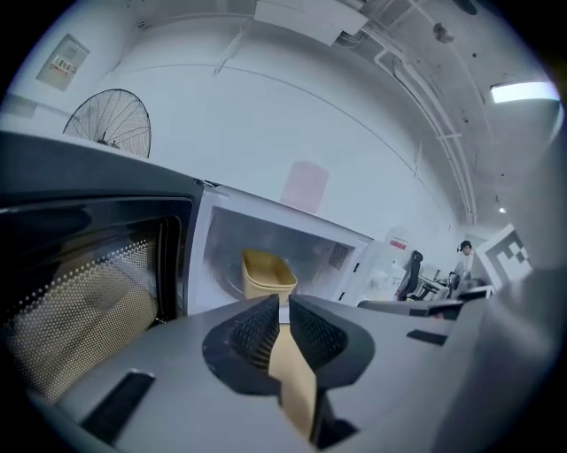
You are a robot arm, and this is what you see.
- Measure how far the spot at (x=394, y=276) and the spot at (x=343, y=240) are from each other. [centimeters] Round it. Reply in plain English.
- Around 166 centimetres.
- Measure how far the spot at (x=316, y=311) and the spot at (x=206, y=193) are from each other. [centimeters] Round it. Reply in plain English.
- Around 18 centimetres.
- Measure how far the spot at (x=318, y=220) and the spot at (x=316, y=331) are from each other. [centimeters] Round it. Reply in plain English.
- Around 18 centimetres.
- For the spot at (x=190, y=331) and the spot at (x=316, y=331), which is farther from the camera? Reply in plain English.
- The spot at (x=316, y=331) is further.
